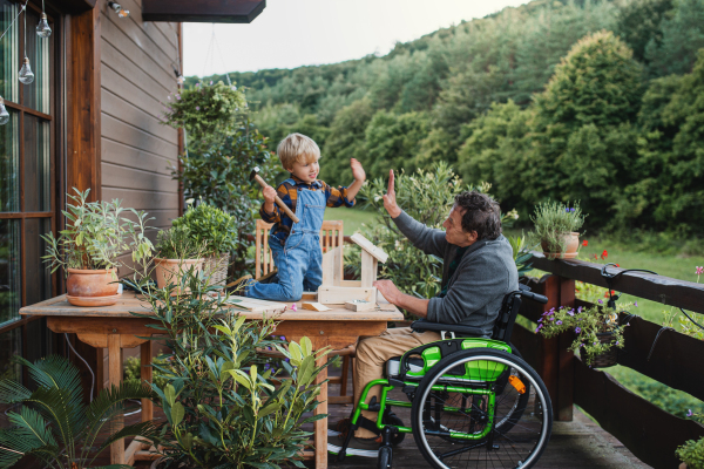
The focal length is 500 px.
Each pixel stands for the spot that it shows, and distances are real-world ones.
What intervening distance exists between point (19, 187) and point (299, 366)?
1565mm

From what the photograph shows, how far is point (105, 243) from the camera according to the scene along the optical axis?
1941mm

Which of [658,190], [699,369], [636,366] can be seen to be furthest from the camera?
[658,190]

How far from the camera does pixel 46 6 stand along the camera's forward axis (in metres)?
2.39

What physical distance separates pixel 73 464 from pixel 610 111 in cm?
1647

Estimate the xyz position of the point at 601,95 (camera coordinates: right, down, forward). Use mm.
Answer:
(7670, -4277, 15234)

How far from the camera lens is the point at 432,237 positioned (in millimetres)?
2486

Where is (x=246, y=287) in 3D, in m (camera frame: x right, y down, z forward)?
(-0.48, 0.25, 2.29)

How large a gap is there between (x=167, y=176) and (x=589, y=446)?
3.76 m

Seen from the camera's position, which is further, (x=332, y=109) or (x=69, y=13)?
(x=332, y=109)

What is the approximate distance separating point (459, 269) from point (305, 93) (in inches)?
957

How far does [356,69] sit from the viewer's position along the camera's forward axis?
27844 millimetres

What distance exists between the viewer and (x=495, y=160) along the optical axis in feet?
59.4

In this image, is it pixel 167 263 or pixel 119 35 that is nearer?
pixel 167 263

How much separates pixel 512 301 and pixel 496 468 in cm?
80

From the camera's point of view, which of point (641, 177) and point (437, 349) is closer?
point (437, 349)

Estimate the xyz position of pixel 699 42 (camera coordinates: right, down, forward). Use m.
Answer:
(9.77, -5.39, 13.91)

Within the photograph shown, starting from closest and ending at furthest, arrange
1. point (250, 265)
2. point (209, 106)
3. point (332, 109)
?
point (209, 106) < point (250, 265) < point (332, 109)

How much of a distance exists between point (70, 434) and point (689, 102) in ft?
52.6

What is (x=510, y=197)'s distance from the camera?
17750 mm

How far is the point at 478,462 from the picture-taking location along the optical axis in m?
2.25

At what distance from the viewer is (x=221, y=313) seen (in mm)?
1852

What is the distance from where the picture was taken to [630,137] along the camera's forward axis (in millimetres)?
14430
